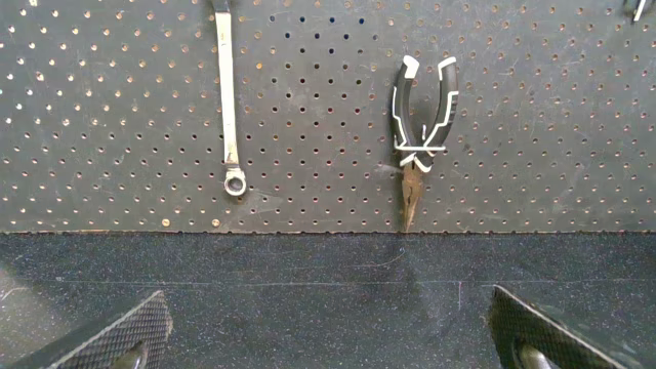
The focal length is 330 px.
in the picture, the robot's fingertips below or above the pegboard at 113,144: below
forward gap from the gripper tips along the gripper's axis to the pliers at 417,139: 247 millimetres
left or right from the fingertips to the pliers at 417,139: right
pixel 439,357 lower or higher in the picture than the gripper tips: lower
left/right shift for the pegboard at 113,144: 215 millimetres left
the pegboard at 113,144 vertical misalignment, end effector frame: 32 millimetres down
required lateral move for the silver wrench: left
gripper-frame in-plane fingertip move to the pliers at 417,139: 79 millimetres right and 32 millimetres down
